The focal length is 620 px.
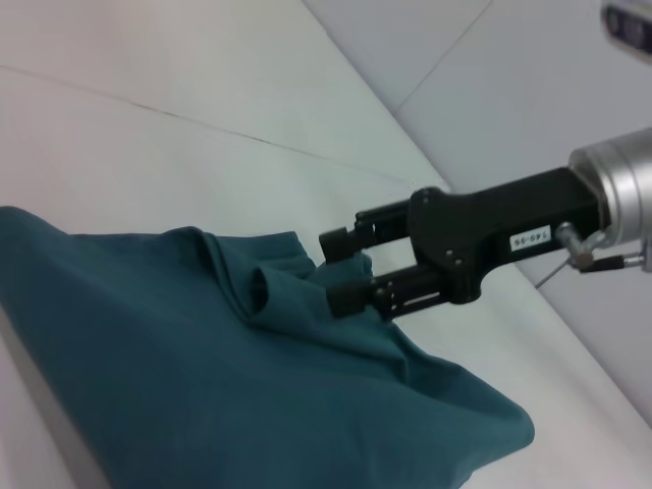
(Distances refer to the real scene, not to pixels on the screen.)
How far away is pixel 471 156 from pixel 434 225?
2.246 ft

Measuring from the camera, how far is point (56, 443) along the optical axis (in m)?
0.254

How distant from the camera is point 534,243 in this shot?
330 mm

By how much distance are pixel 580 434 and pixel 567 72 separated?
20.18 inches

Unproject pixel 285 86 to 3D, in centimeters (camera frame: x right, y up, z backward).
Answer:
(-4.2, 20.5, -78.2)

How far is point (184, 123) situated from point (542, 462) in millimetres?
423

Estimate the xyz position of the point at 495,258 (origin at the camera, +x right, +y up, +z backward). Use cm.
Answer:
(9.5, -0.5, -33.4)

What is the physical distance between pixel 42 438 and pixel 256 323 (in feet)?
0.409

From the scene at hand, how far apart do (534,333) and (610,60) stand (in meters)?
0.395

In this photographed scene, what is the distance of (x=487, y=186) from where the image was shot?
96.5 cm

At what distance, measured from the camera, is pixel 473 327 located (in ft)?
2.125

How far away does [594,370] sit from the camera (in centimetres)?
83.1

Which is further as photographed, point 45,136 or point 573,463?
point 573,463

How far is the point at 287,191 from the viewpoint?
575 mm

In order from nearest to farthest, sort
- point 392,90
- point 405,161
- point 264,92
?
point 264,92 → point 405,161 → point 392,90

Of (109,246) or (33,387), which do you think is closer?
(33,387)

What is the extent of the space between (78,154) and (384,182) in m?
0.451

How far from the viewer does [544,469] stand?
536mm

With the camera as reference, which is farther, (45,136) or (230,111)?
(230,111)

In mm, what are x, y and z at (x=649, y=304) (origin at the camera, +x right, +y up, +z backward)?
(439, -74, -833)

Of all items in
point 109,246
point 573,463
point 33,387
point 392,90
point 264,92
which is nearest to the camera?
point 33,387

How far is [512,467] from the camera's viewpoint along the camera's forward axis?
50.1 cm

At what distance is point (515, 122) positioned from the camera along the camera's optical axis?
3.073 ft
